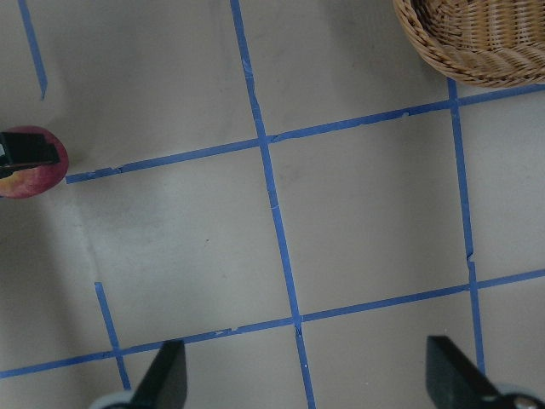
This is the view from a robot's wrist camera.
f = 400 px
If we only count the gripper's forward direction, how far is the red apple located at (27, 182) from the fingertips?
About 265 millimetres
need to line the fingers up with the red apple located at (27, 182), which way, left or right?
Left
